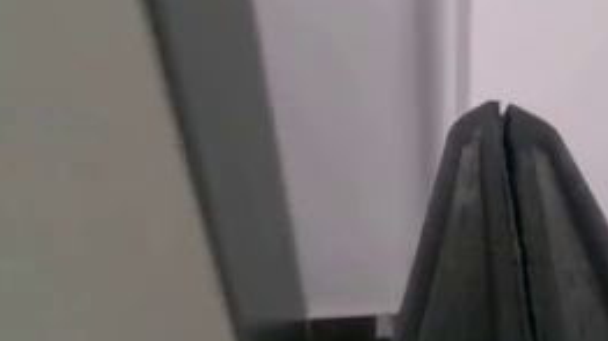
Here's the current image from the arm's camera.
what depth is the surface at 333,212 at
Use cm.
92.0

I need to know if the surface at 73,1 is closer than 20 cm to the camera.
no

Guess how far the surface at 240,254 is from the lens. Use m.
0.626

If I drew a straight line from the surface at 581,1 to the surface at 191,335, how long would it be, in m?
0.403

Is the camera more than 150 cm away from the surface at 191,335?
no

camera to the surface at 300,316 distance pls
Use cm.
97.1

